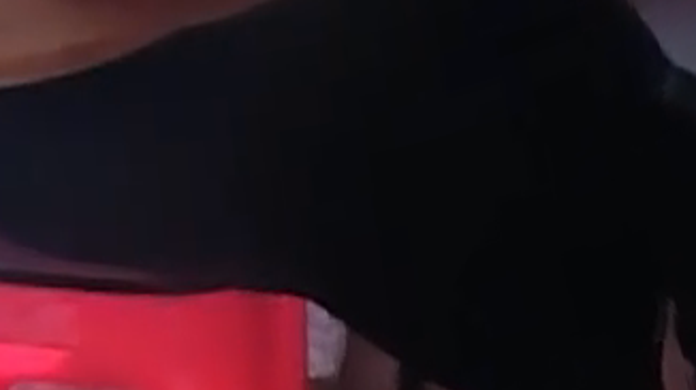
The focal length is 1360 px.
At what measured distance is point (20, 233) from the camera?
0.815 metres

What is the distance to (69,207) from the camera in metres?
0.785

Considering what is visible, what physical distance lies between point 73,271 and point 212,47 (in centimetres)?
17.6

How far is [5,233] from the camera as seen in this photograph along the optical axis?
81.9 centimetres

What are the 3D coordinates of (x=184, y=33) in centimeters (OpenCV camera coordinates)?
(-9.0, -9.0, 76.7)

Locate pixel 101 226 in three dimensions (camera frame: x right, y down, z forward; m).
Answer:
(-0.140, 0.018, 0.797)

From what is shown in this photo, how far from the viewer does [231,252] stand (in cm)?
81.9

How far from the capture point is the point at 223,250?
2.679ft

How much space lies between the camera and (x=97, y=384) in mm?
1307

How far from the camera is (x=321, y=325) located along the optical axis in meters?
1.444

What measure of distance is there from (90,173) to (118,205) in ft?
0.122

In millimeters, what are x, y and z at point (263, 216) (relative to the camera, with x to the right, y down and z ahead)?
(-48, 12, 785)

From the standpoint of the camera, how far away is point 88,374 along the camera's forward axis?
129.2 cm

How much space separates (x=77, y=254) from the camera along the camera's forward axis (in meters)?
0.825

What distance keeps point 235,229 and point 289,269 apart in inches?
2.34
